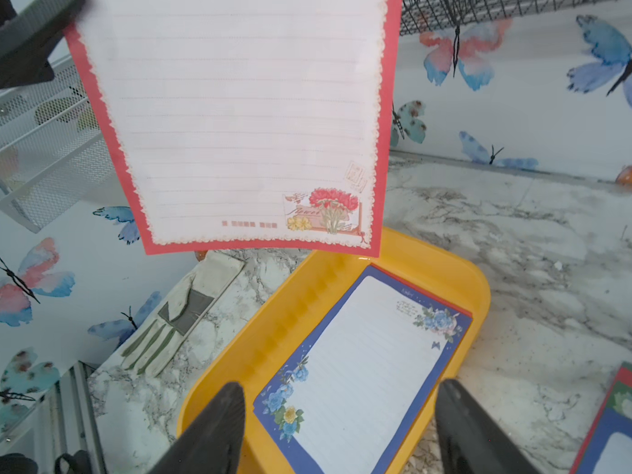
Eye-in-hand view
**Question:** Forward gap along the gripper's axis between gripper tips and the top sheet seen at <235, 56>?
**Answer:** 0.102 meters

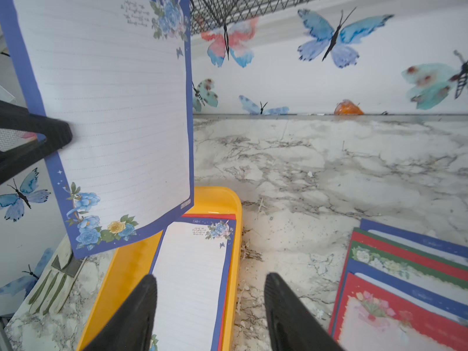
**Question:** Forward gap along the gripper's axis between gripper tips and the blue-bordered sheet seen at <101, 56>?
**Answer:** 0.089 meters

